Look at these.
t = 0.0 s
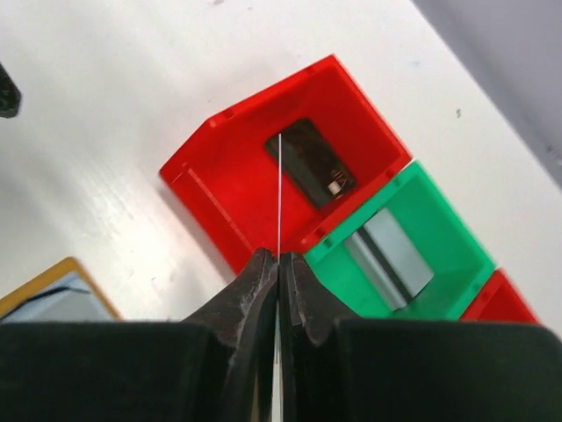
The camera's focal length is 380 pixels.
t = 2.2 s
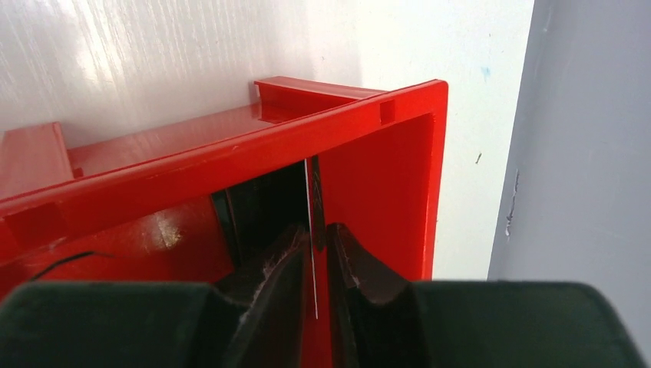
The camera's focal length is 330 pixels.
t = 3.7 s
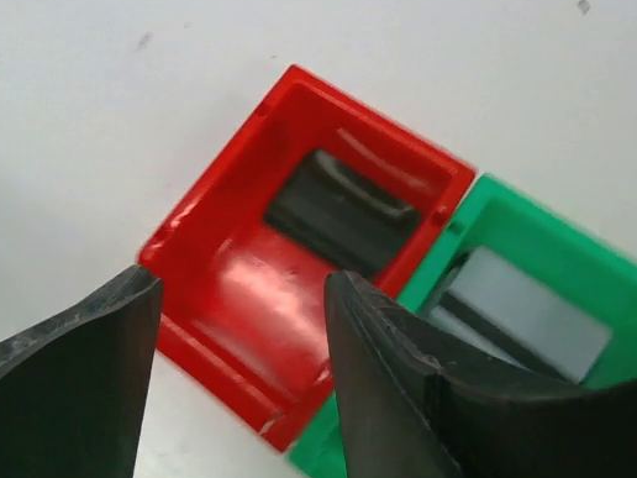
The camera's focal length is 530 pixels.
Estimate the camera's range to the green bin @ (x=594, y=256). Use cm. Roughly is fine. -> I'd estimate 27 cm.
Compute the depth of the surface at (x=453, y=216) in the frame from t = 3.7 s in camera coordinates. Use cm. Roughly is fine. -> About 27 cm from the camera.
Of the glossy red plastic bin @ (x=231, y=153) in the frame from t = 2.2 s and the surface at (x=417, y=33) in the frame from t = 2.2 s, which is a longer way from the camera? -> The surface at (x=417, y=33) in the frame from t = 2.2 s is the farther one.
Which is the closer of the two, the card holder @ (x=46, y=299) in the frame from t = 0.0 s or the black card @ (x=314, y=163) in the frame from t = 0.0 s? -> The card holder, it seems.
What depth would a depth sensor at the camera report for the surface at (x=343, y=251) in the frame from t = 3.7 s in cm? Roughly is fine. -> 34 cm from the camera.
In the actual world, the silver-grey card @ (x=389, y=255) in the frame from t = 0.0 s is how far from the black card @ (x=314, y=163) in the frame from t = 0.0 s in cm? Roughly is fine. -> Around 11 cm, point to point.
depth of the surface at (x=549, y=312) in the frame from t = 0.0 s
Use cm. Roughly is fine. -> Roughly 45 cm from the viewpoint.
